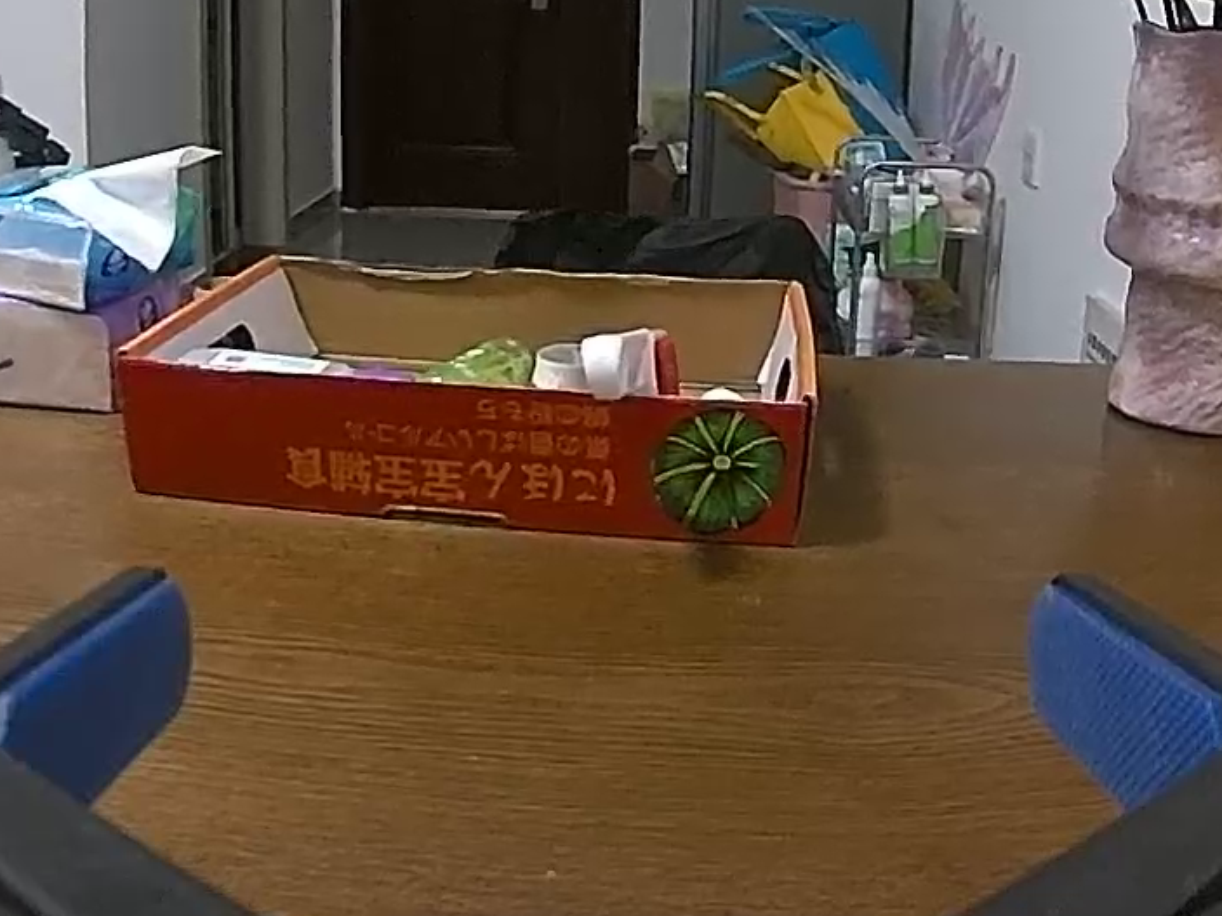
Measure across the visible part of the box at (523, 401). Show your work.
True span ≈ 33.0 cm
Opposite edges: (117, 382), (814, 415)
Span in the image = √((814 − 117)² + (415 − 382)²) = 698 px
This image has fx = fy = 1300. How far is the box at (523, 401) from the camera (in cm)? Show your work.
Depth = focal length × true span ÷ span in the image = 1300 × 33.0 ÷ 698 = 61.5 cm
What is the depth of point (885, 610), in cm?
52.3
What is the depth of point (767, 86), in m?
3.08
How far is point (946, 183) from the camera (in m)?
2.27
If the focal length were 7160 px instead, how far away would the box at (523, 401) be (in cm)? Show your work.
Depth = focal length × true span ÷ span in the image = 7160 × 33.0 ÷ 698 = 338.5 cm
